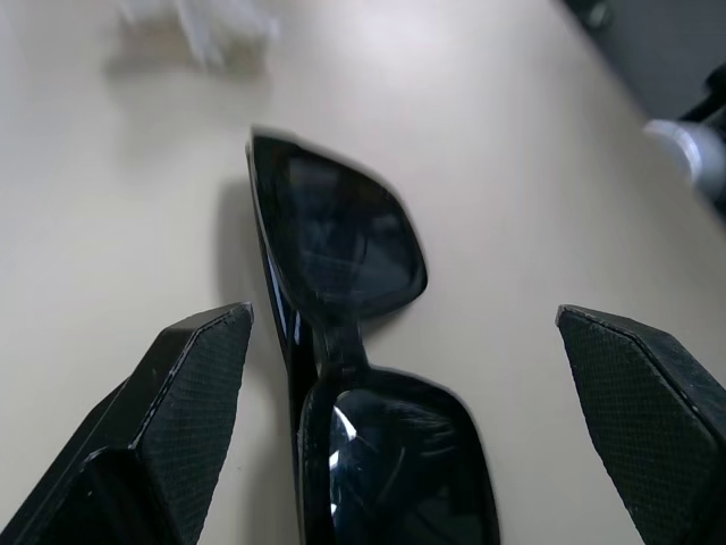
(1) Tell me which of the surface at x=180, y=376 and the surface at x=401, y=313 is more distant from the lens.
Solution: the surface at x=401, y=313
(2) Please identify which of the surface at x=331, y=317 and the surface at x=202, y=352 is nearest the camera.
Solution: the surface at x=202, y=352
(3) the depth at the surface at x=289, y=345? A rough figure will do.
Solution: ~12 cm
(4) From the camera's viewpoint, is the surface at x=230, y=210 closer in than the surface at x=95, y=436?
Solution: no
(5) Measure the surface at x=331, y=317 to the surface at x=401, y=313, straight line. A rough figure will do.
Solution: ~3 cm
